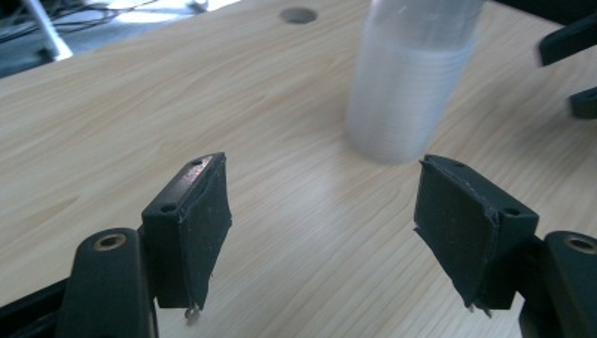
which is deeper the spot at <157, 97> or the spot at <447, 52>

spot at <157, 97>

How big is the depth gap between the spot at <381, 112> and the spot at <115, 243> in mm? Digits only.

159

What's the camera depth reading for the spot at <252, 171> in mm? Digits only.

250

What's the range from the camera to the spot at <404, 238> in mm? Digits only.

217

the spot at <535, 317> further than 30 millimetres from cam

yes

